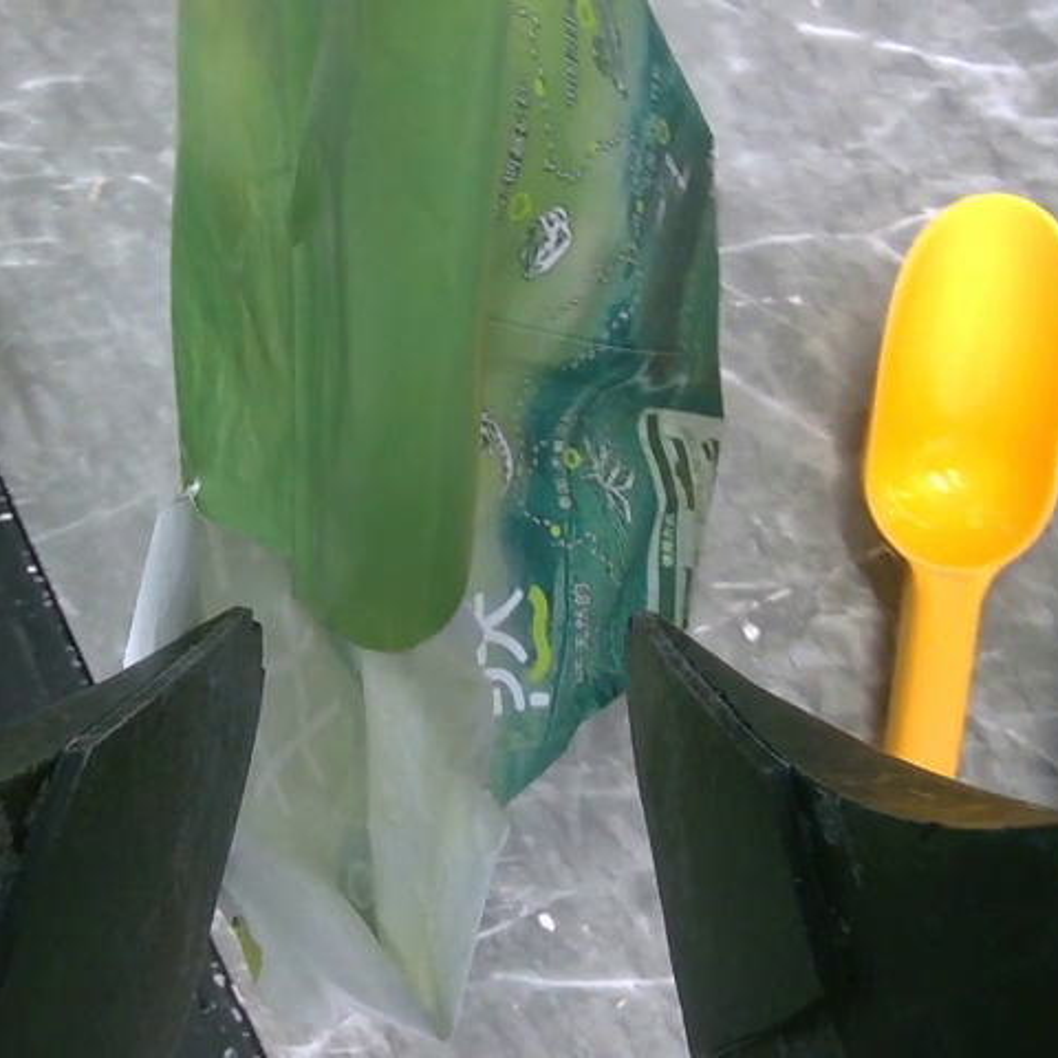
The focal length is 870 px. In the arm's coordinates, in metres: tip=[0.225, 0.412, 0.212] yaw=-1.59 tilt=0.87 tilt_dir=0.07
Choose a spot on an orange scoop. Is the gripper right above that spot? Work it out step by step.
Orange scoop: at (986, 329)
Going straight down, the gripper lands at: (515, 568)
Gap right in the picture ≈ 0.158 m
Gap up in the picture ≈ 0.082 m
Picture right, in the arm's axes = (cos(yaw), sin(yaw)) = (cos(-1.59), sin(-1.59)) = (-0.019, -1.000)
Picture up, in the arm's axes = (-sin(yaw), cos(yaw)) = (1.000, -0.019)
Move = gap right × picture right + gap up × picture up = 0.158 × (-0.019, -1.000) + 0.082 × (1.000, -0.019) = (0.079, -0.160) m
New position = tip + move = (0.225, 0.412) + (0.079, -0.160) = (0.304, 0.252) m
Distance to move = √(0.079² + (-0.160)²) = 0.178 m
Lined up (within 0.02 m)? 0.178 ≥ 0.02, so no
